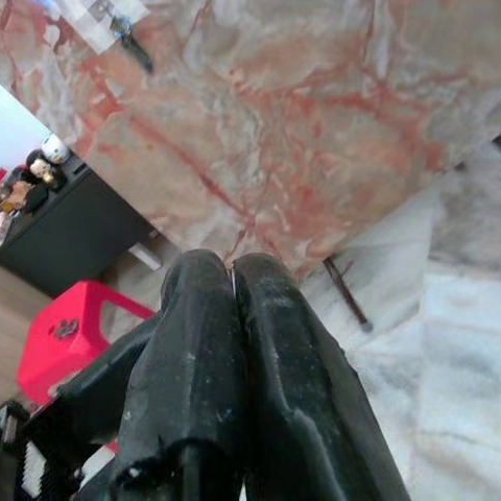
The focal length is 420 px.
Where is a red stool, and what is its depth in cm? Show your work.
Location: (65, 336)
Endpoints: (16, 379), (118, 294)
Span in the image = sqrt((118 - 16)**2 + (379 - 294)**2) = 133 px
Real span ~ 35.1 cm
Distance = focal length * real span / span in the image = 420 * 35.1 / 133 = 110.8 cm
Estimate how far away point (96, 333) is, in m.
1.073
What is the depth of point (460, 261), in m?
0.954
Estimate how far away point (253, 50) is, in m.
0.699
